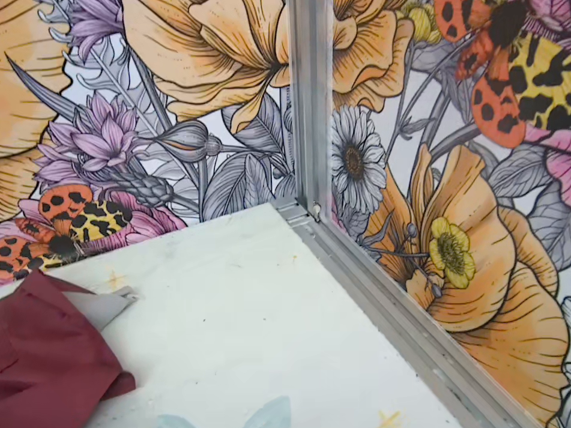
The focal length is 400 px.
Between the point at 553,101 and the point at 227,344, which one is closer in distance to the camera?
the point at 553,101

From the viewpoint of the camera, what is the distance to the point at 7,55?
1.279 ft

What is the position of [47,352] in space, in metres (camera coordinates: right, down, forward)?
(-0.192, 0.107, 0.329)

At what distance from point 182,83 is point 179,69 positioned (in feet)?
0.046

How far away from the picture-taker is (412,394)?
0.292 meters

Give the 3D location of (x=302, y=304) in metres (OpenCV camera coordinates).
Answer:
(0.017, 0.084, 0.380)

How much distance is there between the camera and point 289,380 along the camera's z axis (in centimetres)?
31.2

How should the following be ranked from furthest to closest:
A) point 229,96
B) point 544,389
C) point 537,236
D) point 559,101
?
point 229,96 > point 544,389 > point 537,236 > point 559,101

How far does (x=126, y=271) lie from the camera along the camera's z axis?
44.1 cm

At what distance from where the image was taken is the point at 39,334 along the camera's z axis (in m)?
0.341

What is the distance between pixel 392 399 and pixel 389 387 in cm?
1.1

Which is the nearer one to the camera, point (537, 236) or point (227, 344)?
point (537, 236)

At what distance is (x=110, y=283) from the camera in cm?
42.5

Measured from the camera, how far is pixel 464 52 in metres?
0.308

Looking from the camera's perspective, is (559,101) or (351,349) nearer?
(559,101)

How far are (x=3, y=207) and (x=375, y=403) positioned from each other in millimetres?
409

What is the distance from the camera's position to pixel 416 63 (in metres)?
0.357

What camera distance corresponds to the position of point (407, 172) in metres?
0.401

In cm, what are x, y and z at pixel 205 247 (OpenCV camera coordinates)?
(-9.0, 3.9, 46.5)

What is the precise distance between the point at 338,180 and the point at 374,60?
0.159 m

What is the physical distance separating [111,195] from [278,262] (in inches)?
8.08

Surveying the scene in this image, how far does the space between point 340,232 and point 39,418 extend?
0.372 m

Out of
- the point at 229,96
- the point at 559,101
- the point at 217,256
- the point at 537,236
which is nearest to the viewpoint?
the point at 559,101
